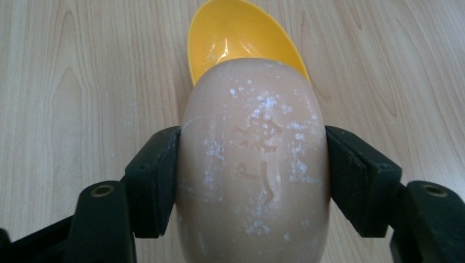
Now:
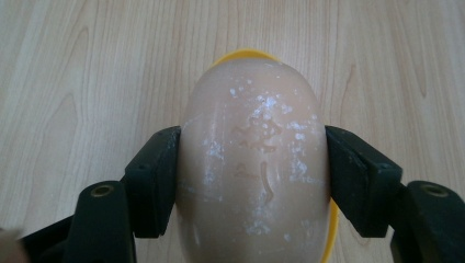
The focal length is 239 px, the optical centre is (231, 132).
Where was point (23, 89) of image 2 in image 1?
[22, 71]
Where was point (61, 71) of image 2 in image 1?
[56, 51]
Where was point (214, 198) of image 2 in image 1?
moved
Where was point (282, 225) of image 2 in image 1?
moved
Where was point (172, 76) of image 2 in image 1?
[158, 41]
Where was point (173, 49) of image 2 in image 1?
[154, 20]
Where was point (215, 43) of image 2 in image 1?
[189, 10]
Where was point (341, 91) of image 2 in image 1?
[299, 34]
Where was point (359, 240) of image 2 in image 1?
hidden
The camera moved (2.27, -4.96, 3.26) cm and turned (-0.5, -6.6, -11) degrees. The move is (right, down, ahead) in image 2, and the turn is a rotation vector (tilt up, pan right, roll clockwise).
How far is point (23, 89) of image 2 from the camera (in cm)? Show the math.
In image 1: (22, 71)
Lens distortion: small
Corrected for the turn = (22, 71) rotated by (0.5, 6.6, 11) degrees = (80, 41)
Disparity in x = 80 − 23 = 57 px
Pixels from centre = 80 − 231 = -151 px
Depth = (focal length × move right − pixels from centre × move ahead) ÷ disparity = (239 × 2.27 − (-151) × 3.26) ÷ 57 = (542.53 − (-492.26)) ÷ 57 = 1034.79 ÷ 57 = 18.2 cm
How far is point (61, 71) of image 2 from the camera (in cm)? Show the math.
In image 1: (56, 51)
Lens distortion: small
Corrected for the turn = (56, 51) rotated by (0.5, 6.6, 11) degrees = (112, 27)
Disparity in x = 112 − 61 = 51 px
Pixels from centre = 112 − 231 = -119 px
Depth = (focal length × move right − pixels from centre × move ahead) ÷ disparity = (239 × 2.27 − (-119) × 3.26) ÷ 51 = (542.53 − (-387.94)) ÷ 51 = 930.47 ÷ 51 = 18.2 cm
